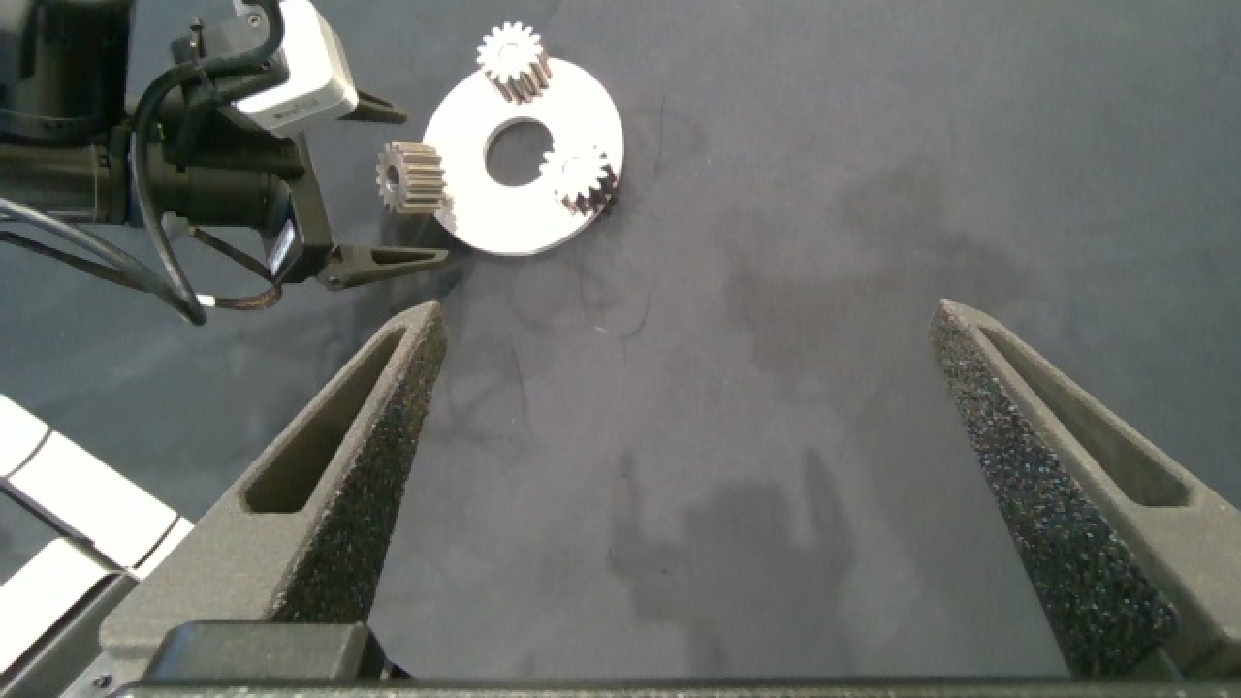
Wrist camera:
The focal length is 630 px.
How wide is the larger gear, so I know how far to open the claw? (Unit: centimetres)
4.2 centimeters

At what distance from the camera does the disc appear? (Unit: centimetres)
40.1 centimeters

